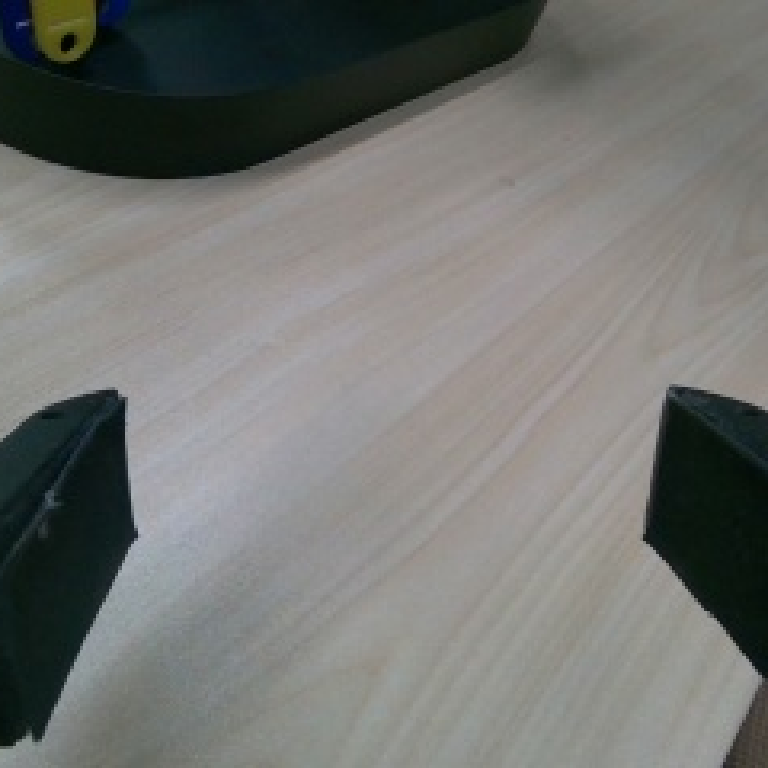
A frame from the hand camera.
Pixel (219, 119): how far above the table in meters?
It's 0.022 metres up.
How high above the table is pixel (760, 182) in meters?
It's 0.000 metres up.
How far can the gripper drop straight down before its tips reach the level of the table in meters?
The tips are 0.058 metres up.
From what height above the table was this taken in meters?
The camera is at 0.151 metres.
